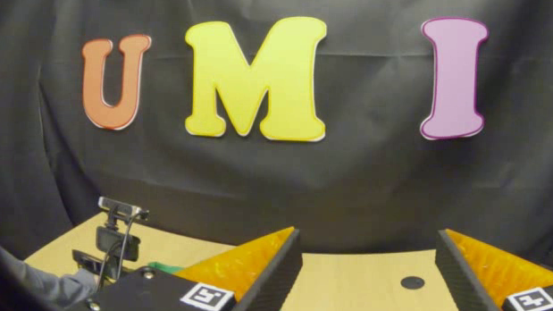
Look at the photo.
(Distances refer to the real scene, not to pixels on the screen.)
Calculate the distance from point (226, 176) to point (203, 222). Roughly is fine. Answer: ~20 centimeters
Next, the distance between point (205, 267) and point (523, 209). Roughly is fine. Answer: ~80 centimeters
How far away from the viewer does point (523, 209) sit? Roughly is fine. Answer: ~55 centimeters
Which is farther from the spot the photo was taken from, point (322, 294) or point (433, 310)? Answer: point (322, 294)
Range to point (221, 21)? Roughly is fine. Answer: ~65 centimeters
Between point (205, 267) and point (226, 176), which is further from where the shot was taken? Answer: point (226, 176)
What's the distance from my viewpoint to point (203, 222)? Roughly is fine. Answer: ~81 centimeters
Measure the straight-line distance from point (433, 310) to point (322, 294). Roughly is fine. Answer: ~24 centimeters
